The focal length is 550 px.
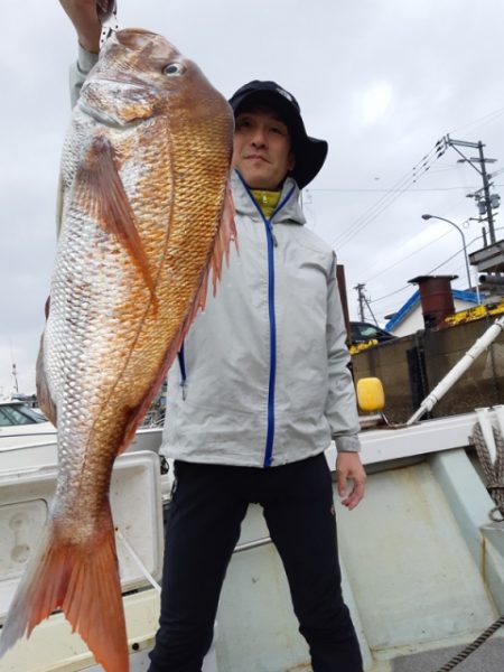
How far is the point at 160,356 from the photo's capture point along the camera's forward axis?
1.39 m

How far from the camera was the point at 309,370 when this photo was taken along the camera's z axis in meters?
2.00

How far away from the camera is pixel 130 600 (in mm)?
2162

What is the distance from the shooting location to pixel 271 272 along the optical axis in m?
2.00

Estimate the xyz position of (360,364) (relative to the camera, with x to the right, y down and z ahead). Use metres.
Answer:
(3.85, 1.02, 19.64)

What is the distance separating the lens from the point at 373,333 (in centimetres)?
2086

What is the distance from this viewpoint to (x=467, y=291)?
71.1ft

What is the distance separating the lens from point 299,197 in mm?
2352

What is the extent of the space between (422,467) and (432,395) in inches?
22.6

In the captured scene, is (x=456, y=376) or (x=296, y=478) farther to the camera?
(x=456, y=376)

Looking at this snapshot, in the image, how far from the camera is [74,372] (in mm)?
1365

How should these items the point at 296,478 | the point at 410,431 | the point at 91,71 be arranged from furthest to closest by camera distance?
the point at 410,431 → the point at 296,478 → the point at 91,71

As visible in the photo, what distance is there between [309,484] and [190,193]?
3.59 ft

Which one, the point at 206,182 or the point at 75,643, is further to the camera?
the point at 75,643

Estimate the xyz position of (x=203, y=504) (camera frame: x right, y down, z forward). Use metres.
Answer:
(-0.16, 0.56, 1.83)

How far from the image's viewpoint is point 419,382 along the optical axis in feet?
47.5

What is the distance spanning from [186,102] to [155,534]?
1769 millimetres

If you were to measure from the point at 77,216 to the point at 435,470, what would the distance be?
3.14 m

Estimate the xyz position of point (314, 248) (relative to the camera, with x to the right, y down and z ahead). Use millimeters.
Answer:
(247, -350, 2195)

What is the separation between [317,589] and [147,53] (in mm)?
1793

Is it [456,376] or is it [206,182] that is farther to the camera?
[456,376]

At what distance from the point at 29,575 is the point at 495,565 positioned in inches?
111

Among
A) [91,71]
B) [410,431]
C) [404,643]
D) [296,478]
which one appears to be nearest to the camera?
[91,71]
